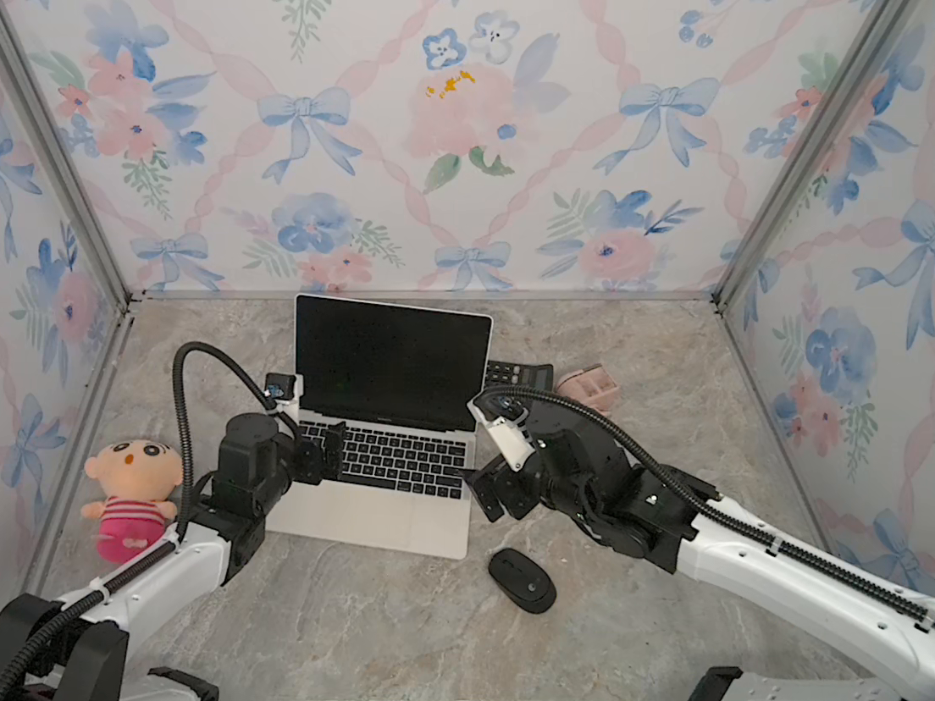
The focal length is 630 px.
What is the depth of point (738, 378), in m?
1.107
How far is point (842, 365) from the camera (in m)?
0.955
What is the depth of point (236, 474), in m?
0.662
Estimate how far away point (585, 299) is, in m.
1.230
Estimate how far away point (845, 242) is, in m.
0.953
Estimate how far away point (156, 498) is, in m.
0.903
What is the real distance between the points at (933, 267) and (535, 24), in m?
0.600
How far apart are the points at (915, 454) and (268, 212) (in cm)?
102.0
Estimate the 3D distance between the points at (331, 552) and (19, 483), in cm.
47.3
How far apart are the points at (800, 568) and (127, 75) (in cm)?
100.5
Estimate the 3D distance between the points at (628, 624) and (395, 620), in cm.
31.1
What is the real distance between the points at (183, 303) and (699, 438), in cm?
95.2
